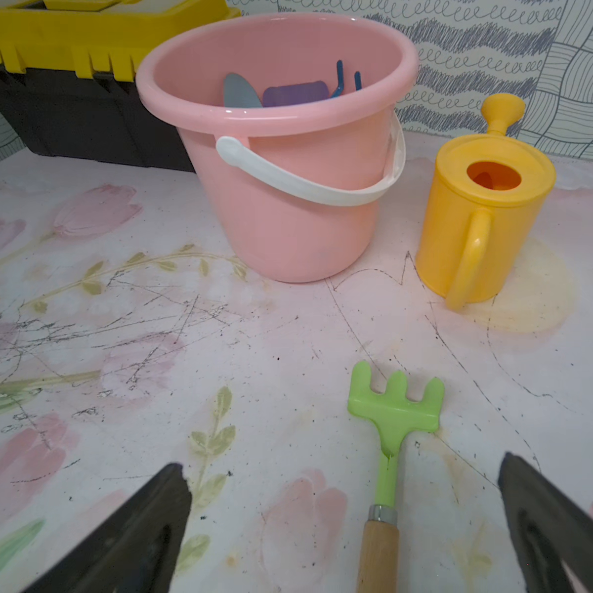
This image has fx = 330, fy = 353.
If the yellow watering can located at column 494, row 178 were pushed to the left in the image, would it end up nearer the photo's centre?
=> yes
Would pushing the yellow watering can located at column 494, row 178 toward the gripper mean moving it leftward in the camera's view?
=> yes
